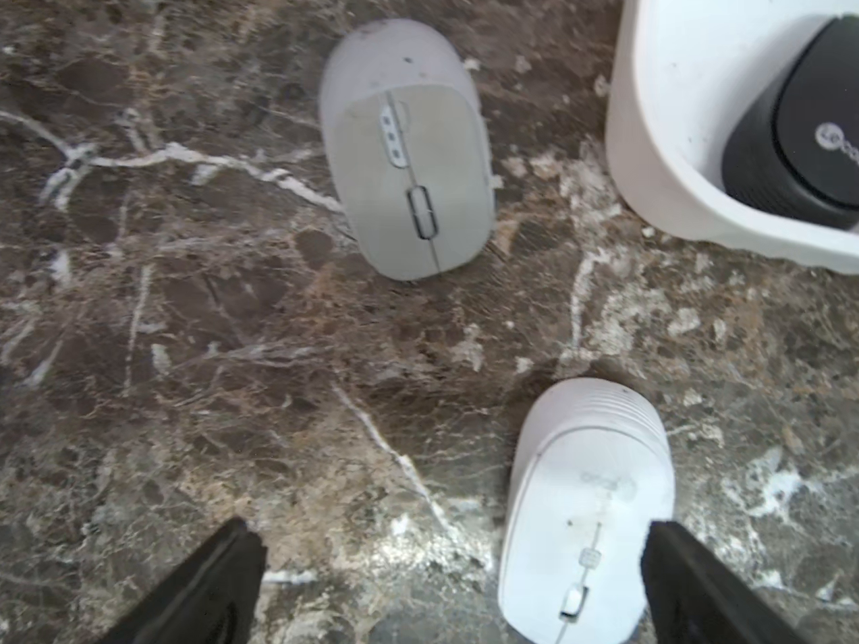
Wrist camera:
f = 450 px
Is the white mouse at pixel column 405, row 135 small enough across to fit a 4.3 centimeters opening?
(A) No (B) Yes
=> A
